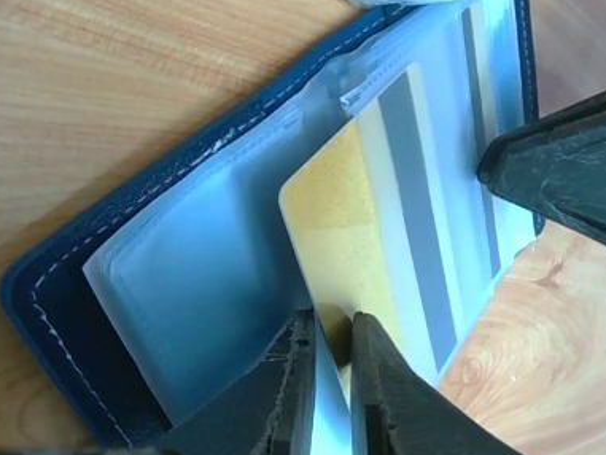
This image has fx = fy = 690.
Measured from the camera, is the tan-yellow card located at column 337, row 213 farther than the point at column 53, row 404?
yep
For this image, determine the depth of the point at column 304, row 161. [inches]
5.6 in
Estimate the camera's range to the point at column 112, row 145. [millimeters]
117 mm
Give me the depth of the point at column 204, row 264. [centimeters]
12.9 cm
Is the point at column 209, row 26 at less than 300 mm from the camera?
yep
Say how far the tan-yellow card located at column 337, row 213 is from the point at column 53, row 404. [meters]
0.065 m
